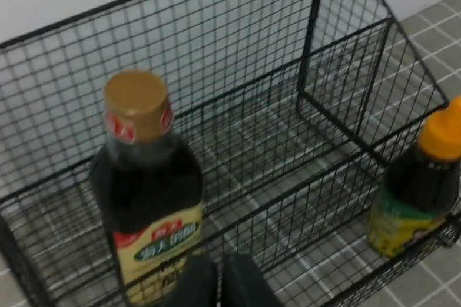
**If you set aside whichever of the gold cap at pixel (136, 97) and the small bottle at pixel (416, 197) is farther from the camera, is the small bottle at pixel (416, 197) what remains?**
no

**Using a depth slice that isolates whichever of the small bottle at pixel (416, 197) and the gold cap at pixel (136, 97) is nearer, would the slice exclude the gold cap at pixel (136, 97)?**
no

**Would it be wrong to call the orange cap at pixel (448, 129) the smaller one compared with the small bottle at pixel (416, 197)?**
no

**If a robot mixed up left and right and fetched what it thought was the right one of the gold cap at pixel (136, 97) and the orange cap at pixel (448, 129) in this image, which would it bring, the orange cap at pixel (448, 129) or the gold cap at pixel (136, 97)?**
the gold cap

**Looking from the camera, should the label 'the gold cap at pixel (136, 97) is on the right of the orange cap at pixel (448, 129)' be rejected?**
yes

**Which side of the image centre is crowded by the small bottle at pixel (416, 197), right or left?**
right

